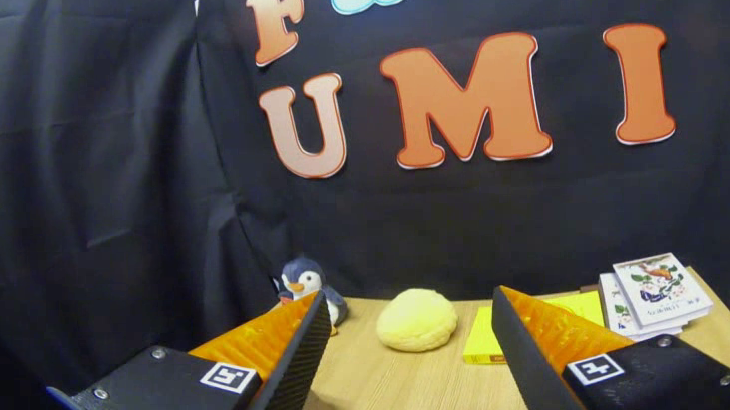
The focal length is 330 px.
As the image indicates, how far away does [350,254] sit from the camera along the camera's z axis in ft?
3.35

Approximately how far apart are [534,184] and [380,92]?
463 millimetres

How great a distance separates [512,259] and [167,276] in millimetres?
1097

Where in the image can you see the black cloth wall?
(87,186)

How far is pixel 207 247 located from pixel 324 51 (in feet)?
2.92

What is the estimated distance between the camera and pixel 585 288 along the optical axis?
2.041 ft

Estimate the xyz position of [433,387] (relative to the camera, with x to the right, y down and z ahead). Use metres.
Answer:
(0.111, 0.402, 0.525)

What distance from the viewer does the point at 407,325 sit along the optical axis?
2.008 feet

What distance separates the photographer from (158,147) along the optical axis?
3.312 feet

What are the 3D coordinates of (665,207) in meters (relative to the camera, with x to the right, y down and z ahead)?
(0.685, 0.039, 0.531)

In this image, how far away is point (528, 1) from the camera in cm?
53.5

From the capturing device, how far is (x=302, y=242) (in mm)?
1150

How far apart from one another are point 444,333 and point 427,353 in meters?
0.07

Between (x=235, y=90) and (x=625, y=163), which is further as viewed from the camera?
(x=235, y=90)

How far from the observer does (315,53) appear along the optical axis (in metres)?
0.86

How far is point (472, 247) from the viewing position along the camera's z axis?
80.1 centimetres

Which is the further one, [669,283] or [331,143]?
[331,143]

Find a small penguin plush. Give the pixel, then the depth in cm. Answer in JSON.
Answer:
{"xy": [306, 283], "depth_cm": 75.5}

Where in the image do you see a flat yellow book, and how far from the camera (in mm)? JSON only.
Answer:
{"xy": [481, 340], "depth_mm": 572}
